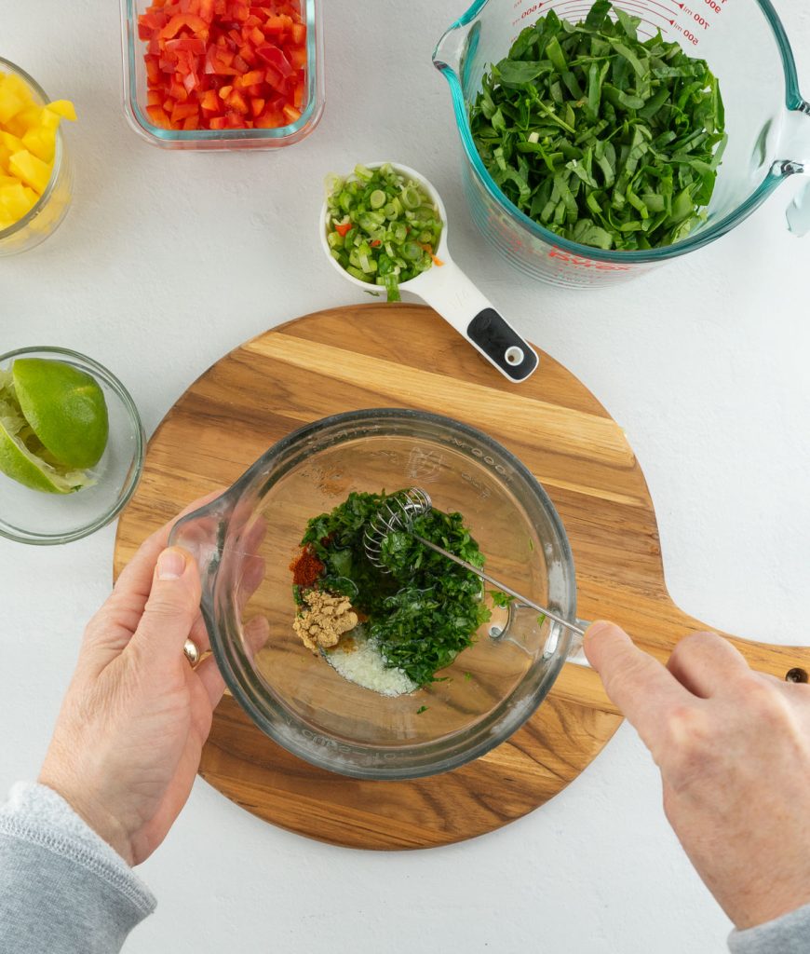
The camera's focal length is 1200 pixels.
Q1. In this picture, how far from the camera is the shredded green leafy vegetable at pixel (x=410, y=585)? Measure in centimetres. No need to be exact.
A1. 51 cm from the camera.

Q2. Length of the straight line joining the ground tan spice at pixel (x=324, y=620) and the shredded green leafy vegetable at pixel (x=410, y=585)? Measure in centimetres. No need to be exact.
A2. ~4 cm

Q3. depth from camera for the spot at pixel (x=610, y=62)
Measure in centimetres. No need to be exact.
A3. That's 52 cm.

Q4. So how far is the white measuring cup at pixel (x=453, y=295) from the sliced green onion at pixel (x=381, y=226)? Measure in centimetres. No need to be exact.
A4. Estimated: 5 cm.

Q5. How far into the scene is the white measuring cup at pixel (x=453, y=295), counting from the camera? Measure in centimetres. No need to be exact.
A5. It's roughly 56 cm from the lens.

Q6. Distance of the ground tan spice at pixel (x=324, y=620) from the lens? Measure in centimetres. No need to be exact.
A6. Approximately 51 cm.

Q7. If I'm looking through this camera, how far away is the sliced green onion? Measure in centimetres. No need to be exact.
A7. Maybe 56 cm.

